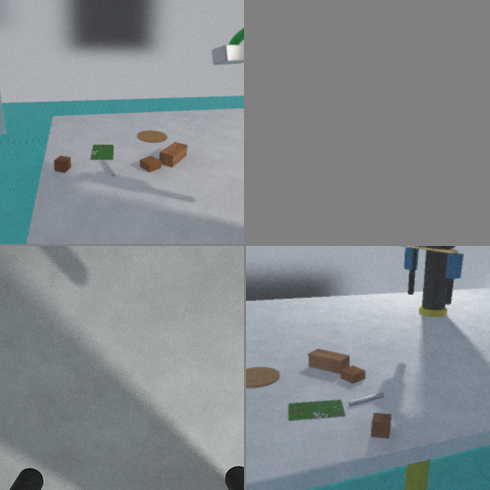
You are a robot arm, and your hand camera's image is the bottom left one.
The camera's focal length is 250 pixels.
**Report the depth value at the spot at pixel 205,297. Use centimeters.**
approximately 22 cm

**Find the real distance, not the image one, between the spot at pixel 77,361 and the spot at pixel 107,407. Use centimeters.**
approximately 5 cm

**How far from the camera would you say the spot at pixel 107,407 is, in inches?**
approximately 10 in

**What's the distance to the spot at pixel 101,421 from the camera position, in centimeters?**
approximately 26 cm

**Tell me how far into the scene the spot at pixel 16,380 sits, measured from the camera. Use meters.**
approximately 0.25 m

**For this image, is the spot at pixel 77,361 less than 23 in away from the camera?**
yes

